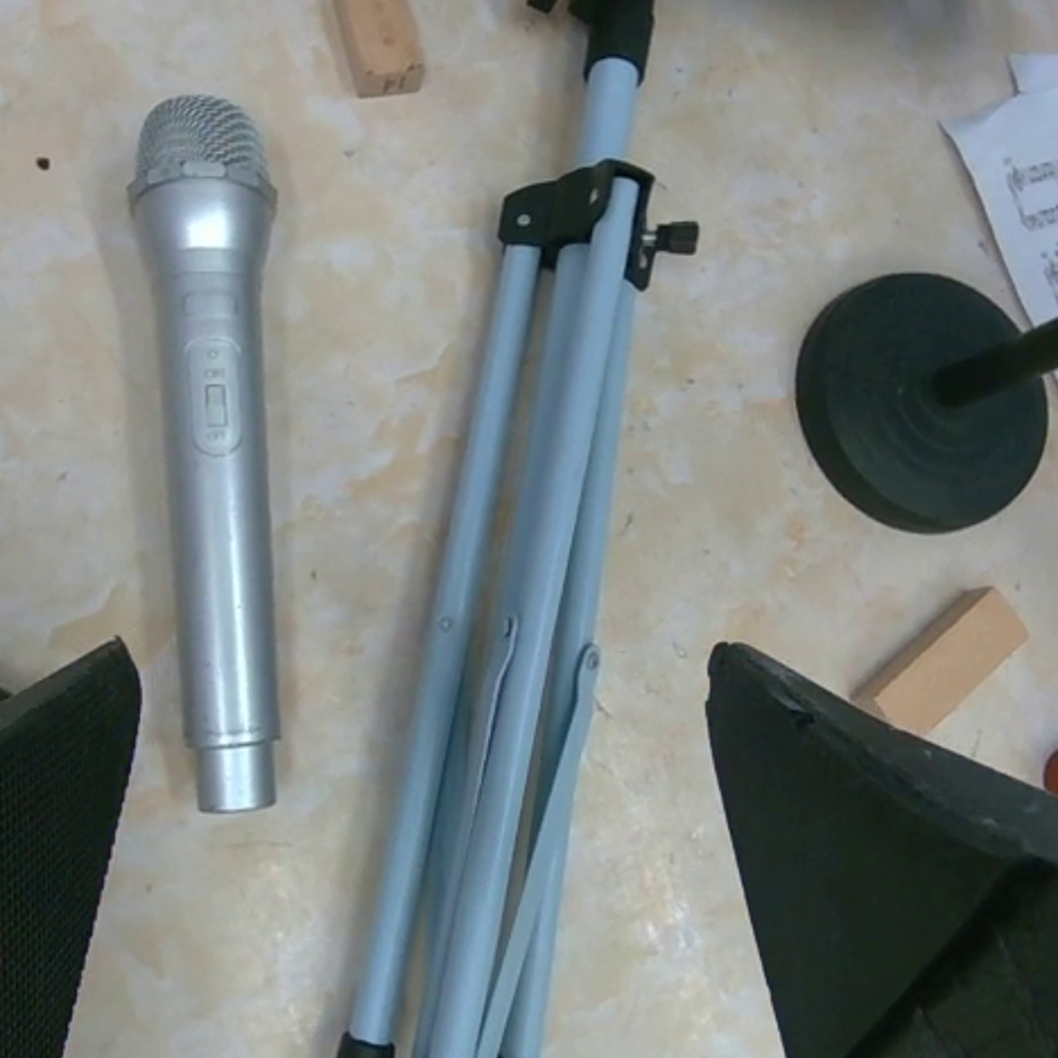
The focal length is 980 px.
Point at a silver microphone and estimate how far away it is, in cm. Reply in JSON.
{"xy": [204, 191], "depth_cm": 31.1}
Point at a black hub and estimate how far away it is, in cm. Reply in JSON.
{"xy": [930, 464], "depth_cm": 38.6}
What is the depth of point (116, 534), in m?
0.330
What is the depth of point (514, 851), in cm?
31.3
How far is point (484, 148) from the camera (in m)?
0.386
